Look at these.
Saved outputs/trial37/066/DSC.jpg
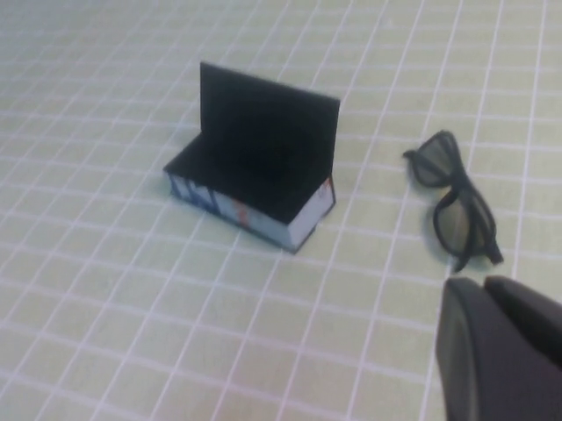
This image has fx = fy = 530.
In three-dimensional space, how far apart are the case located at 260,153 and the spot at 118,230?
16.8 cm
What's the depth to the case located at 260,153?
51.5 cm
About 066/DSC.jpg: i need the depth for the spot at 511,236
43.5 cm
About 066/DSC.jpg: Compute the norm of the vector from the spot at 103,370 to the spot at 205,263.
12.5 cm
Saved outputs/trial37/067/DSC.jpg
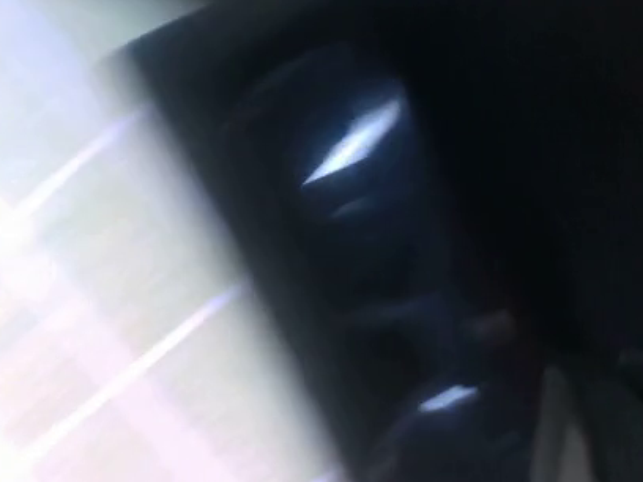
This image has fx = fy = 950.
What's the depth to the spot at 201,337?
22.7 cm
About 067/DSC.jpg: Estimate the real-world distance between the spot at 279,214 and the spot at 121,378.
5.5 cm
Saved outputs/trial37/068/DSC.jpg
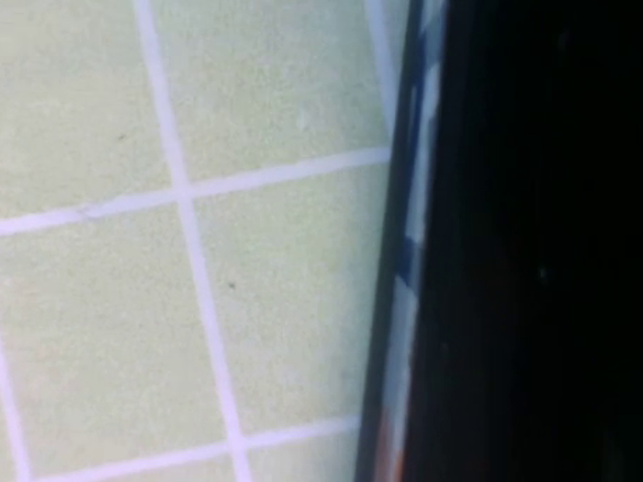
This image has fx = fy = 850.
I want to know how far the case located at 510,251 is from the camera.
13.9 cm
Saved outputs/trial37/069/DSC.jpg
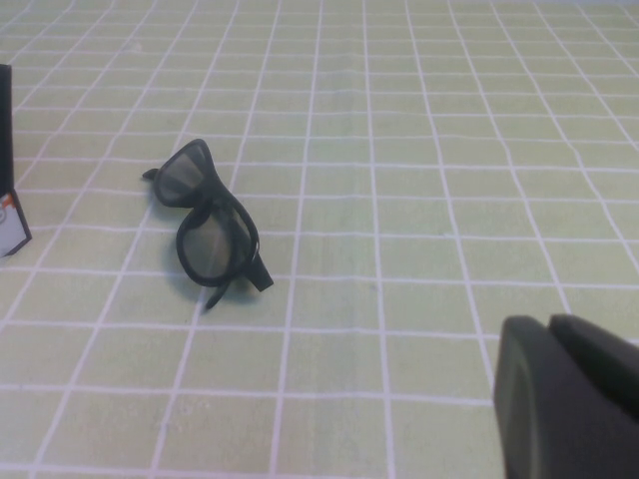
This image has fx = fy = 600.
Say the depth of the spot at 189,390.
27.5 cm
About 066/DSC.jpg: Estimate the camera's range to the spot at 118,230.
55.0 cm
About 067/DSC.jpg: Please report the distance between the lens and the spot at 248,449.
22.5 cm
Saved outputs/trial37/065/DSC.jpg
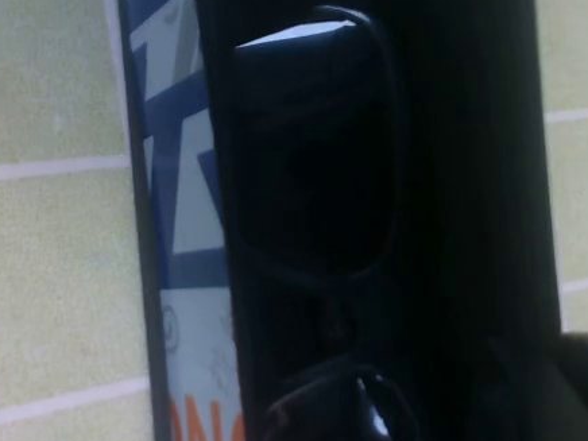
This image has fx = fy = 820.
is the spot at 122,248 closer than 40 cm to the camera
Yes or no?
Yes
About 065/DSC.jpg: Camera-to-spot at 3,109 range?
16.6 cm
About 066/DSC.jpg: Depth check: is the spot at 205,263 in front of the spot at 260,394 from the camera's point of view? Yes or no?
No
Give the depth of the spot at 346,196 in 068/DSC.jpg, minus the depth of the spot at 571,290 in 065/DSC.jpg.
-8.3 cm
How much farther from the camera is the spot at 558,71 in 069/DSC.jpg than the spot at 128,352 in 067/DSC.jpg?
31.6 cm
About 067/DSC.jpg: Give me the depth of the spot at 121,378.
22.8 cm
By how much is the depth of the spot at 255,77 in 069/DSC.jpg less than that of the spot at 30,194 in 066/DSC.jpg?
8.6 cm
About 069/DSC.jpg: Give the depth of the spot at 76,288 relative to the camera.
32.9 cm
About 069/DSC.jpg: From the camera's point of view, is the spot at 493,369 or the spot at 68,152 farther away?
The spot at 68,152
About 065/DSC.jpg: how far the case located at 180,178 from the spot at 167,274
2.0 cm
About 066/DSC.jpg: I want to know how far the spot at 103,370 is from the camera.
44.0 cm
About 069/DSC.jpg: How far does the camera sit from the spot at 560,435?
6.9 cm
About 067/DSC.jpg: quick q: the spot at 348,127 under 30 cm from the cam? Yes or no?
Yes
